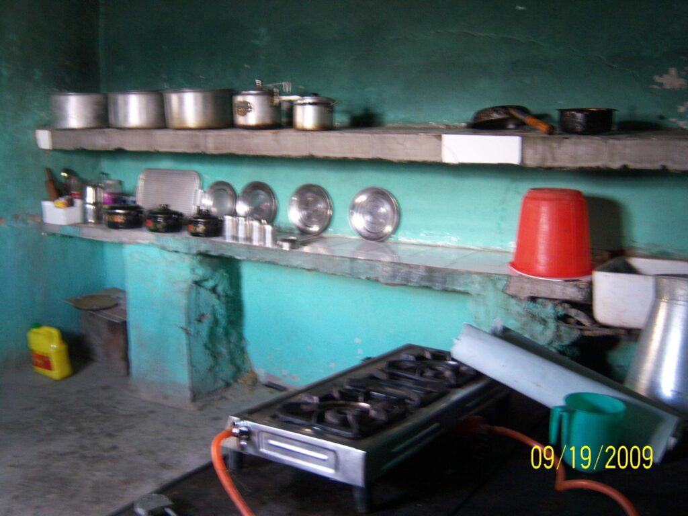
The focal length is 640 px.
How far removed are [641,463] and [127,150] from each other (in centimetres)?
398

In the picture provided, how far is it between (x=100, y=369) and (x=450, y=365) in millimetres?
3505

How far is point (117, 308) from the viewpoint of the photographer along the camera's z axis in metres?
4.58

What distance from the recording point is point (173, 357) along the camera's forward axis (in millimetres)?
3990

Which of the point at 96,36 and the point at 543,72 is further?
the point at 96,36

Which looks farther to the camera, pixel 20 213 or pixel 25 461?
pixel 20 213

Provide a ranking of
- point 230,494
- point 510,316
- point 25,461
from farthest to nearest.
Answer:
point 25,461
point 510,316
point 230,494

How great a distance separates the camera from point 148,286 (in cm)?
401

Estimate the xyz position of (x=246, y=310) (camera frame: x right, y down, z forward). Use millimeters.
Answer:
(-636, 341, 4215)

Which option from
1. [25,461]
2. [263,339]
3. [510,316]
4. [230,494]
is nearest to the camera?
[230,494]

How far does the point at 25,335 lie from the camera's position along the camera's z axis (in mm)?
4566

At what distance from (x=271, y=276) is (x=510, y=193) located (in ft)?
5.31

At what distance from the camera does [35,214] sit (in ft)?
14.8

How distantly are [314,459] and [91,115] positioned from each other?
139 inches

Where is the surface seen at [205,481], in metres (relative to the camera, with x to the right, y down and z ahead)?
(-0.33, 0.53, 1.53)

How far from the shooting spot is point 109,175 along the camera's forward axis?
4.80 m

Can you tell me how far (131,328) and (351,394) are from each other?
2826 mm

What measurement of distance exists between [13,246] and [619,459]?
4.13 metres

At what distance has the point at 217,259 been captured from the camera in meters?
4.01

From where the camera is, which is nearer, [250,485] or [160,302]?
[250,485]

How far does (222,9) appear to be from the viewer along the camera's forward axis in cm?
392

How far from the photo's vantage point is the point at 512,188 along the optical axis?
3.13m

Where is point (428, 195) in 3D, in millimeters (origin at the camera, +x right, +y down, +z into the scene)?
(447, -330, 3379)
